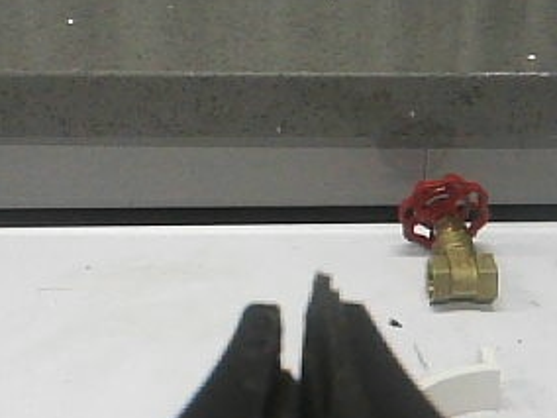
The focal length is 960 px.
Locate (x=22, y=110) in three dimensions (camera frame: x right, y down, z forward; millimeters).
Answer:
(-146, -56, 554)

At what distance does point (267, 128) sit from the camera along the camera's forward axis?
0.563 meters

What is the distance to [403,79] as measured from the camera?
549 mm

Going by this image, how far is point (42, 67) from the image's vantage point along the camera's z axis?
553 mm

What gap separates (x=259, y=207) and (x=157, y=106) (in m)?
0.089

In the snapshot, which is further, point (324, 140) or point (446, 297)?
point (324, 140)

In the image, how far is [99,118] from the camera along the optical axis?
0.557 m

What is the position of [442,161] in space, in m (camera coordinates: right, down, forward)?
(0.099, -0.028, 0.576)

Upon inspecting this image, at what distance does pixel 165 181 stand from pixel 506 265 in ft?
0.674

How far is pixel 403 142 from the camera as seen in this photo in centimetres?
56.9

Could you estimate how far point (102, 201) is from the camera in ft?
1.917

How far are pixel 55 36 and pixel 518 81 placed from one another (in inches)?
11.38

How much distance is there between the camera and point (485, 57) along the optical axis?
577 millimetres

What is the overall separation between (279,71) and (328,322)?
1.456ft

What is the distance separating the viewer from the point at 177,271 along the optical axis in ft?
1.741

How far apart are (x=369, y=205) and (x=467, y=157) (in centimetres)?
6.6

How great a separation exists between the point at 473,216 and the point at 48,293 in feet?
0.770

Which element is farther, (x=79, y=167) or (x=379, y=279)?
(x=79, y=167)

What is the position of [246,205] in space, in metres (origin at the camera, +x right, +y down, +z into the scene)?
(-0.020, -0.003, 0.588)

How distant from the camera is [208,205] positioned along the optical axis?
587 mm
